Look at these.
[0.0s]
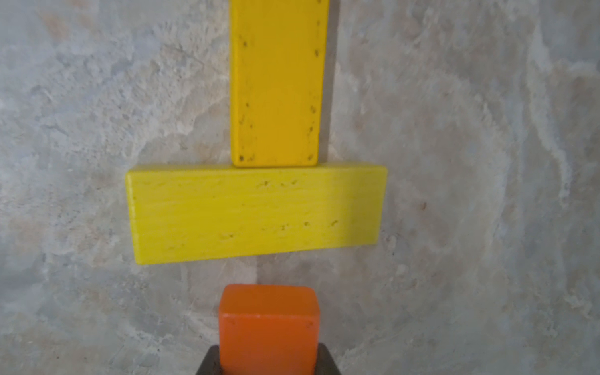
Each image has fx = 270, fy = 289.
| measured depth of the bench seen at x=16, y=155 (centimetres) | 7 |
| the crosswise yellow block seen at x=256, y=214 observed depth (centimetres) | 9 |
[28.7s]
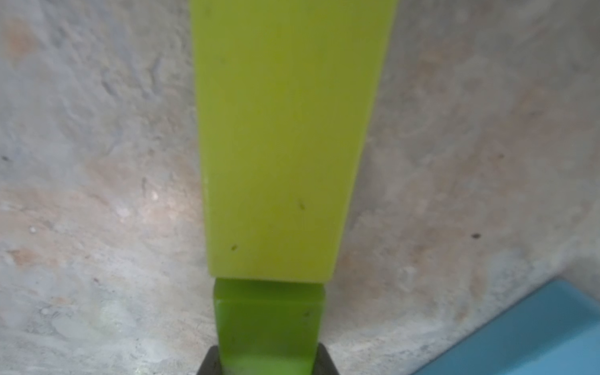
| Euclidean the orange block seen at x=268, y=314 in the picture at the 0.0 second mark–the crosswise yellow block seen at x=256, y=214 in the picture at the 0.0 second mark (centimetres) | 3 |
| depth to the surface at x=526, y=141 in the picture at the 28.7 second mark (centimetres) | 7 |
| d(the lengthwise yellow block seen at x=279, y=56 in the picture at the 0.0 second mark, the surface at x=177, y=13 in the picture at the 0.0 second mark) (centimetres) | 4 |
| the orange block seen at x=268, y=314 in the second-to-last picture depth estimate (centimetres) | 7 |
